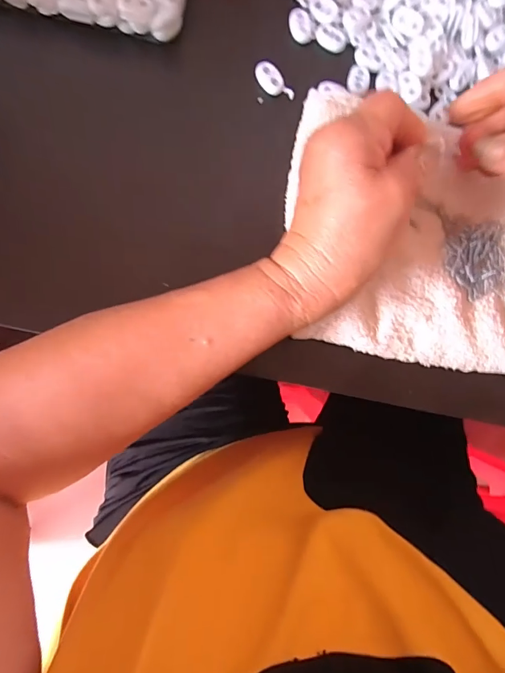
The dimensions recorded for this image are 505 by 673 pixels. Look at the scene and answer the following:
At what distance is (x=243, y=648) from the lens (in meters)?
0.166

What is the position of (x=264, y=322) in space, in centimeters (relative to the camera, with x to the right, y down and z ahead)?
(0.6, -0.7, 21.3)

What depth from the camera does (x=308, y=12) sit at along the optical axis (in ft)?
0.973

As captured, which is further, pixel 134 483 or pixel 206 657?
pixel 134 483

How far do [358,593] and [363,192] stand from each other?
0.194 metres

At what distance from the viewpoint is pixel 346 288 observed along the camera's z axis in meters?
0.214

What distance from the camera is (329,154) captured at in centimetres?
20.2

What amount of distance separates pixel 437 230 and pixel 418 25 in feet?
0.507

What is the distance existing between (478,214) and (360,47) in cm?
15.0

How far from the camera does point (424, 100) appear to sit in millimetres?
299

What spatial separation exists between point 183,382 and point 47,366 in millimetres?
67

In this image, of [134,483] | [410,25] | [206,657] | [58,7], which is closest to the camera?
[206,657]

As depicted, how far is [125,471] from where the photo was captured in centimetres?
42.0

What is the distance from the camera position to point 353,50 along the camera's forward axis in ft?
0.986

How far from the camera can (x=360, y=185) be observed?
0.195m

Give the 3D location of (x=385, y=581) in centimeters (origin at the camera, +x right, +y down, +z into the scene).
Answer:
(6.6, 12.2, 20.3)

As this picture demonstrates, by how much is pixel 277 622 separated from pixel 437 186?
0.277 m

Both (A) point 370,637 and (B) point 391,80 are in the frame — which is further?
(B) point 391,80

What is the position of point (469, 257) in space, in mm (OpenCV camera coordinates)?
(150, -55, 281)

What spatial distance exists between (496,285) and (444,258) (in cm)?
4.3

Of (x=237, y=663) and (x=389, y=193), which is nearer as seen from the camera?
(x=237, y=663)

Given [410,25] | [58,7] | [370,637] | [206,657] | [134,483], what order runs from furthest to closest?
[134,483] → [410,25] → [58,7] → [370,637] → [206,657]

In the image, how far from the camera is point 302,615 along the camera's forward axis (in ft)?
0.603
